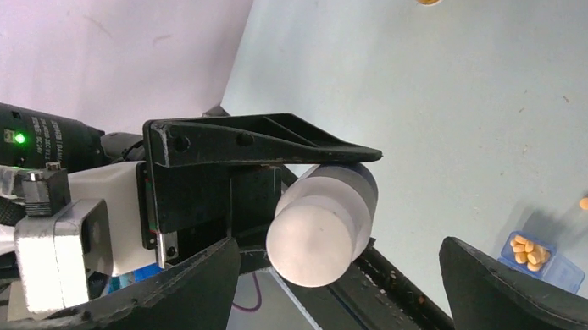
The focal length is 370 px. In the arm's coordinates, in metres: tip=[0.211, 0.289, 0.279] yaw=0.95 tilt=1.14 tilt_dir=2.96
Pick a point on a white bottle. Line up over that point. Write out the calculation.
White bottle: at (318, 231)
Going straight down, the gripper lands at: (524, 234)
Gap right in the image ≈ -0.013 m
Gap up in the image ≈ 0.005 m
Image right, in the arm's axes = (cos(yaw), sin(yaw)) = (cos(0.95), sin(0.95)) = (0.582, 0.813)
Image up, in the arm's axes = (-sin(yaw), cos(yaw)) = (-0.813, 0.582)
Move = gap right × image right + gap up × image up = -0.013 × (0.582, 0.813) + 0.005 × (-0.813, 0.582) = (-0.012, -0.008) m
Goal = tip + move = (0.211, 0.289) + (-0.012, -0.008) = (0.199, 0.281) m
Length of the move = √((-0.012)² + (-0.008)²) = 0.014 m
Lined up already (within 0.02 m)? 0.014 < 0.02, so yes
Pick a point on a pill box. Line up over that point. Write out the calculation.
Pill box: at (558, 273)
Going straight down, the gripper lands at: (524, 234)
Gap right in the image ≈ 0.022 m
Gap up in the image ≈ -0.035 m
Image right, in the arm's axes = (cos(yaw), sin(yaw)) = (cos(0.95), sin(0.95)) = (0.582, 0.813)
Image up, in the arm's axes = (-sin(yaw), cos(yaw)) = (-0.813, 0.582)
Move = gap right × image right + gap up × image up = 0.022 × (0.582, 0.813) + (-0.035) × (-0.813, 0.582) = (0.041, -0.002) m
Goal = tip + move = (0.211, 0.289) + (0.041, -0.002) = (0.252, 0.287) m
Length of the move = √(0.041² + (-0.002)²) = 0.041 m
Lined up already (within 0.02 m)? 0.041 ≥ 0.02, so no
